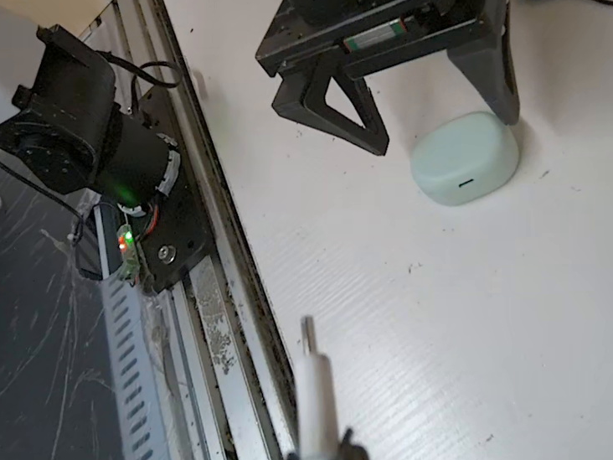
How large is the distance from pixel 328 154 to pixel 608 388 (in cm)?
21.2

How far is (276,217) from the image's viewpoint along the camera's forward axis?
0.399m

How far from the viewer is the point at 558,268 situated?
11.01 inches

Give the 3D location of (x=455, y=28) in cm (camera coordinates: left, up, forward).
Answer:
(-6.4, 8.1, 23.3)

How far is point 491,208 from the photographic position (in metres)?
0.309

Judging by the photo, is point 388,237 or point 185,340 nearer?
point 388,237

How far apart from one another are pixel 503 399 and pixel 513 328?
0.032m

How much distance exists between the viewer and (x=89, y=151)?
1.279ft

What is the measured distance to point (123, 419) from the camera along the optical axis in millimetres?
417

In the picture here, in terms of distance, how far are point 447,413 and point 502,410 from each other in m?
0.027

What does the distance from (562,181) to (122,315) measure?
1.100 feet

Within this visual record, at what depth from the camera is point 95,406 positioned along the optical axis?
43.9 cm

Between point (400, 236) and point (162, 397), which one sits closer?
point (400, 236)

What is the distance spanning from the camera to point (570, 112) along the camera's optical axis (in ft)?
0.984

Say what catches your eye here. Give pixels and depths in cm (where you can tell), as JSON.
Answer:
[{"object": "white charging cable plug", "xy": [310, 379]}, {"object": "case", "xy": [462, 161], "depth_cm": 30.6}]

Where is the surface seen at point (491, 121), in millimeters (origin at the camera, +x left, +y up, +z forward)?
(-102, 57, 304)

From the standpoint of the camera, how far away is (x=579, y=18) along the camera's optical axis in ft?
1.029

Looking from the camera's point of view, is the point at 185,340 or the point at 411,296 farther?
the point at 185,340
